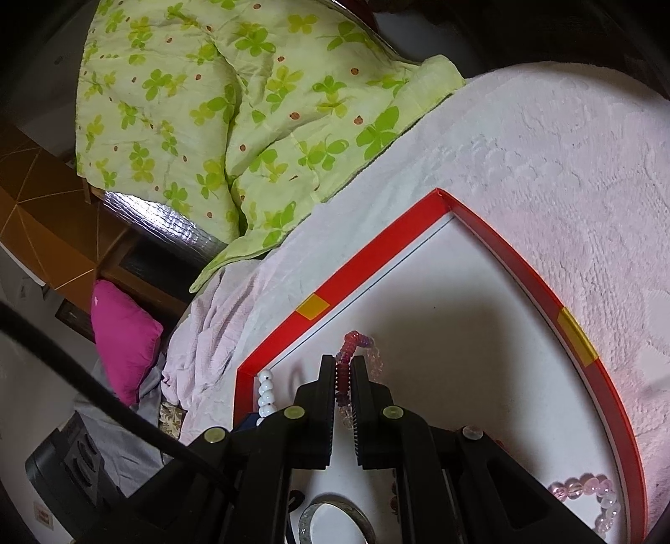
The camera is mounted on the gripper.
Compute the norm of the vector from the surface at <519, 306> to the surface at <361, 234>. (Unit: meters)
about 0.18 meters
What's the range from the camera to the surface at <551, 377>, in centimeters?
about 8 centimeters
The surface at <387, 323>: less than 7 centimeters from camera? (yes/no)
no
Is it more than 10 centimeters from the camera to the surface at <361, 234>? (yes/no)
yes
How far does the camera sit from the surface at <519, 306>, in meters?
about 0.11 meters
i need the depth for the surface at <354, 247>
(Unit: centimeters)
about 26 centimeters
